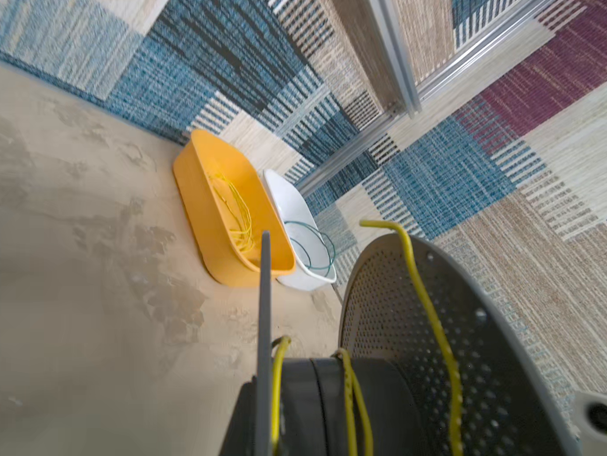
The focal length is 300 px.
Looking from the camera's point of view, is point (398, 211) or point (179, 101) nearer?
point (179, 101)

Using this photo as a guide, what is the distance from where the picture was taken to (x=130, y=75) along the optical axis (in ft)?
1.35

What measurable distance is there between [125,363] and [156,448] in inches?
2.74

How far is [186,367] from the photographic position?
0.964 feet

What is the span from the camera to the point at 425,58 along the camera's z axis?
70.3 centimetres

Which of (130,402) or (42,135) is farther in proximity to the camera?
(42,135)

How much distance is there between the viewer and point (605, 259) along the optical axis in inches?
23.81

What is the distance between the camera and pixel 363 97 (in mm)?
721

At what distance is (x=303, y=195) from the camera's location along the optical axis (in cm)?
88.7

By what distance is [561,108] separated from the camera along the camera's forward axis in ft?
2.18

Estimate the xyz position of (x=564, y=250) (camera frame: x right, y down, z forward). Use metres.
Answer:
(0.490, 0.041, 0.631)

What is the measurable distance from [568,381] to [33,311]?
2.685ft

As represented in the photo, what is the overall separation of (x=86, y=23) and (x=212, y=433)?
18.25 inches

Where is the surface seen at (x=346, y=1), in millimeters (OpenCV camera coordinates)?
(67, -346, 502)

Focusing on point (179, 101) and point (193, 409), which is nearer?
point (193, 409)

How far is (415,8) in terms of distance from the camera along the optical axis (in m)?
0.57

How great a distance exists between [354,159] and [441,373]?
0.79 m
